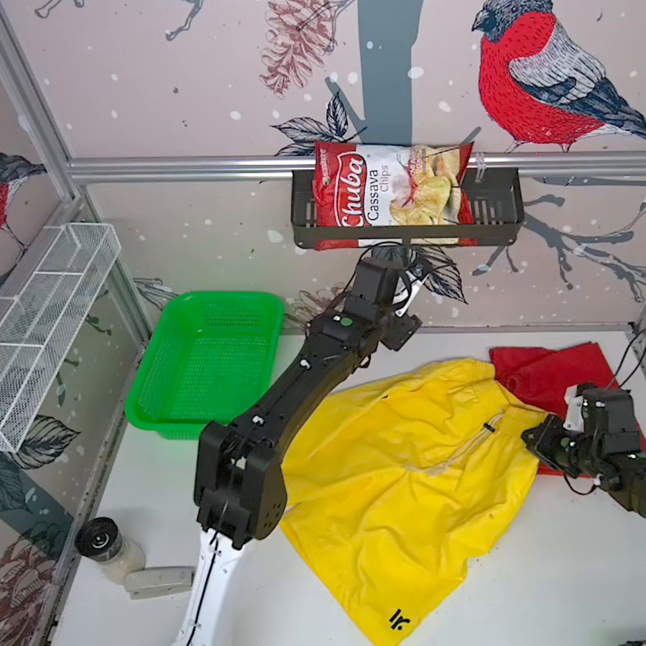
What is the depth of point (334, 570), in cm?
87.2
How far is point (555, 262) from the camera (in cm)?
114.3
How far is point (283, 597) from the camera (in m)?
0.845
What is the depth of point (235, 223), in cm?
106.5
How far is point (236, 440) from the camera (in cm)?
58.8
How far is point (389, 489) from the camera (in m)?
0.943
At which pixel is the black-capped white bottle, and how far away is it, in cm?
(99, 538), 79.2 cm
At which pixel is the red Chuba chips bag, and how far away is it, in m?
(367, 195), 0.892 m
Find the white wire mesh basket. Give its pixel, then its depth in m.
(75, 259), 0.929 m
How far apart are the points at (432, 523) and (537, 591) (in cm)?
20.1
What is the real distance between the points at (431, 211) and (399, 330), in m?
0.217
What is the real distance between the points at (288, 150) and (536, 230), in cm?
52.4
